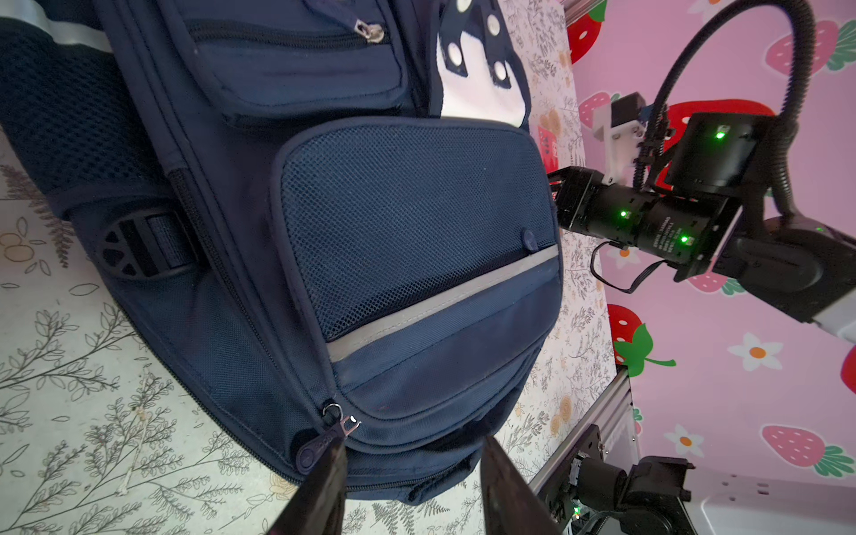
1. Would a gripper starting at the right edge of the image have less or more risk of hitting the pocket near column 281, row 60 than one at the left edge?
less
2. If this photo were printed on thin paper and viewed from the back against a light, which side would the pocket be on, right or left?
right
